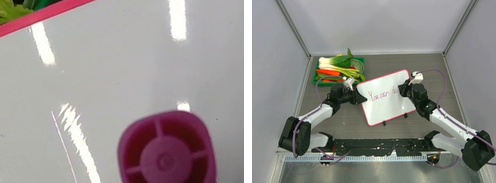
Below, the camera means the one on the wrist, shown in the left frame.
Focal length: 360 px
For this image, determine the depth of the point at [169, 93]. A rough figure will do. Use a full sentence.
The point at [169, 93] has a depth from the camera of 7 in.
Compute the norm of the vector from the point at [141, 16] to the purple marker at [166, 161]. A rough figure will do. Use a full sentence.
A string stretched from the point at [141, 16] to the purple marker at [166, 161] would measure 5 in.
So how far away from us is the purple marker at [166, 161] in this picture? A rough figure will do. Use a full sentence.
The camera is separated from the purple marker at [166, 161] by 3 in.
The point at [110, 73] is how far from the camera? A rough figure will do. Tell me briefly.
The point at [110, 73] sits 8 in from the camera.
How far away from the viewer does the point at [74, 100] sit? A rough figure will do. Use a full sentence.
The image puts the point at [74, 100] at a depth of 8 in.
What's the depth to the point at [76, 131]? A rough figure will do. Use a full sentence.
The point at [76, 131] lies at roughly 8 in from the camera.
For this image, determine the depth of the point at [141, 16]. A rough figure will do. Use a full sentence.
The camera is separated from the point at [141, 16] by 7 in.
